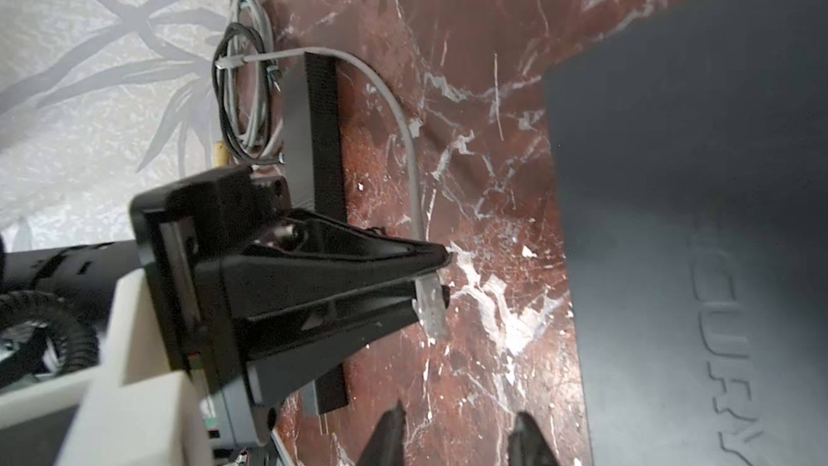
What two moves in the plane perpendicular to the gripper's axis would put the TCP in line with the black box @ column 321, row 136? The gripper should go 10.5 cm left and 3.5 cm down.
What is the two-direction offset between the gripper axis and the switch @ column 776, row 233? The in-plane displacement from the gripper axis to the switch @ column 776, row 233 amounts to 8.7 cm right and 2.7 cm up.
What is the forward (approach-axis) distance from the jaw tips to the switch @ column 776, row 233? Around 3.2 cm forward.
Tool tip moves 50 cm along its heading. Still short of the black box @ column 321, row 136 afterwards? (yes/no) no
